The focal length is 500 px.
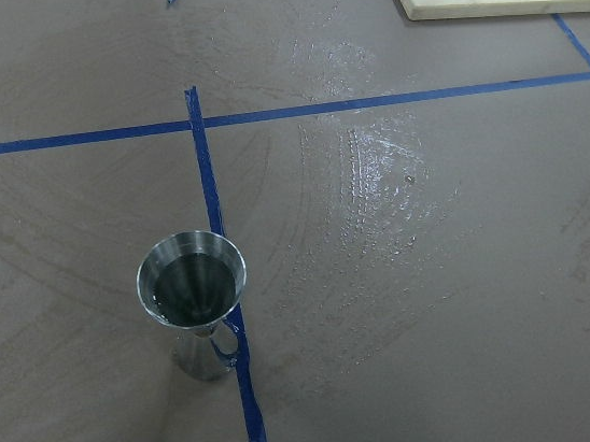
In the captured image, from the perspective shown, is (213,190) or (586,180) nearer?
(213,190)

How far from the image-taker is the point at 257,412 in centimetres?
30.6

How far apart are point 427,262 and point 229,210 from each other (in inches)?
5.98

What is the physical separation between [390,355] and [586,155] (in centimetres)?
26.5

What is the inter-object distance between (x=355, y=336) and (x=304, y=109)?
0.20 meters

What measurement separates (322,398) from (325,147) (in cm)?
19.8

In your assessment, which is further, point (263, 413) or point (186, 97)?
point (186, 97)

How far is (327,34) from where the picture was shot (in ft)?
1.58

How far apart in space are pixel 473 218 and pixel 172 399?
10.02 inches

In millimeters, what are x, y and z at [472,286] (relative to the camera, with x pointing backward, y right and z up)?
(-361, 128, -48)

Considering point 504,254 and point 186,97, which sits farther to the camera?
point 186,97

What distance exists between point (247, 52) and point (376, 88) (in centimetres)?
12.3

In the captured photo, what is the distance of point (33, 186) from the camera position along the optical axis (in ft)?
1.21

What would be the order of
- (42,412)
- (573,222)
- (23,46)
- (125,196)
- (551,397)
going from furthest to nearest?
(23,46) > (573,222) > (125,196) > (551,397) > (42,412)

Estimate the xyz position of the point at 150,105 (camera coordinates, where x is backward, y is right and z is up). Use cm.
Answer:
(-41.6, -12.0, 9.6)

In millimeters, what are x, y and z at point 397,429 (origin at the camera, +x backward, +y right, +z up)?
(-309, 63, -128)

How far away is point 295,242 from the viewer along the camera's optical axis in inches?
14.41

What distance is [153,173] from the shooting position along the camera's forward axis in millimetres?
384

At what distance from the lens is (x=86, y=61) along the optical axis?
0.43 m

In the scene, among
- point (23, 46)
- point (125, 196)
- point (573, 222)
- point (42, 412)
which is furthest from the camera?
point (23, 46)

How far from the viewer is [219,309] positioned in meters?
0.25

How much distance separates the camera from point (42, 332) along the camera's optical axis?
0.32 meters

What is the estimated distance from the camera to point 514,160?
1.391 ft
